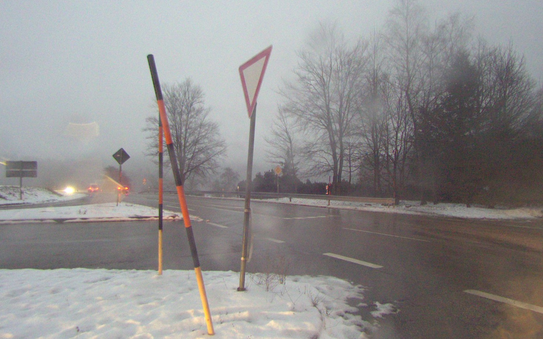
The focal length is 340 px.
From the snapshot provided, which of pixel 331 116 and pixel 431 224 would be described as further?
pixel 331 116

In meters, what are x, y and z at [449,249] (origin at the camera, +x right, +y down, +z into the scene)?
(4.12, 1.78, 7.96)

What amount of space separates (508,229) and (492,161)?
1613cm

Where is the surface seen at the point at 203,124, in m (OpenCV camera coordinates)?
(-9.20, -5.84, 45.27)

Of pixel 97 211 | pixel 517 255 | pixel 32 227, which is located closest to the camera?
pixel 517 255

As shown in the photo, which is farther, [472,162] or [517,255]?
[472,162]

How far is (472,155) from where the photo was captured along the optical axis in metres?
21.5

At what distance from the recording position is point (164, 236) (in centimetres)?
846

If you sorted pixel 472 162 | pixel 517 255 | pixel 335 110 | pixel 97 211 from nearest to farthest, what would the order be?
pixel 517 255 < pixel 97 211 < pixel 472 162 < pixel 335 110

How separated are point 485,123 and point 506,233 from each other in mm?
14058

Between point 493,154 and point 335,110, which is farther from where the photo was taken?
point 335,110

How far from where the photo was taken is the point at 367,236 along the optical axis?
9.37 m

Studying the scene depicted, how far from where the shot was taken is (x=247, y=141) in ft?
13.2

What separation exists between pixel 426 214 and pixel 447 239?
24.6 ft

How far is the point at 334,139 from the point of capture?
32789 mm

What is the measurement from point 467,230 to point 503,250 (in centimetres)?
344

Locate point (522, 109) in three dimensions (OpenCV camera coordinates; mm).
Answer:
(16971, -3879, 23722)

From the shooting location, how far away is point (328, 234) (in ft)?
31.5

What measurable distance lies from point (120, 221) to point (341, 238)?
7.70 meters

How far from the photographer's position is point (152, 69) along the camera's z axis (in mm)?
2565

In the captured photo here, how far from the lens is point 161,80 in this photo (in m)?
2.48

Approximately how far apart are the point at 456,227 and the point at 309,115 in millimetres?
23725

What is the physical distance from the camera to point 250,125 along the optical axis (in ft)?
13.2
